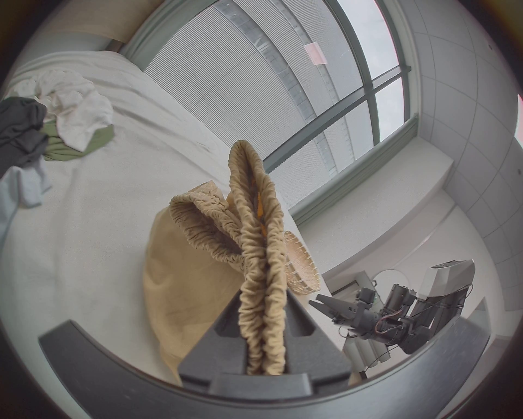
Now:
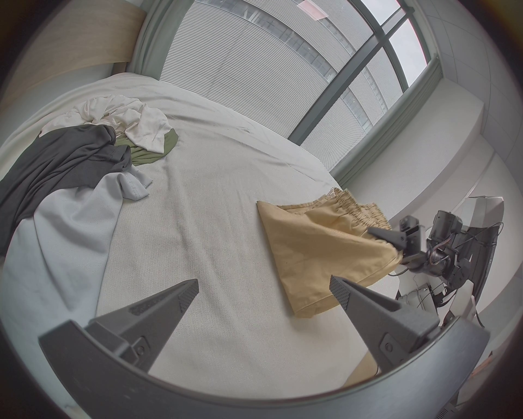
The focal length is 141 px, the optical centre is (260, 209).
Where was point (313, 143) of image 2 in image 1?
[278, 177]
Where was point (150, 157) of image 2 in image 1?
[66, 154]
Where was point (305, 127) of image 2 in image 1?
[273, 161]
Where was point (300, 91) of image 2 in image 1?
[276, 125]
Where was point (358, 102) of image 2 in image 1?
[330, 149]
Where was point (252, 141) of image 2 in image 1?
[206, 162]
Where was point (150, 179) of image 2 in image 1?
[50, 182]
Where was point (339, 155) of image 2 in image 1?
[301, 195]
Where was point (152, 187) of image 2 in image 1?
[50, 194]
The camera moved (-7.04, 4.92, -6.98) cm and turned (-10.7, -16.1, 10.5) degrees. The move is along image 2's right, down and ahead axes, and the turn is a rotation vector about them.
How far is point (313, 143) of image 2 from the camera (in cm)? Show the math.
Match in image 1: (278, 177)
Lens distortion: too large to triangulate
Estimated depth ≈ 137.8 cm
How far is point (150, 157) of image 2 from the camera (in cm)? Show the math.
Match in image 1: (66, 154)
Lens distortion: too large to triangulate
Estimated depth ≈ 23.9 cm
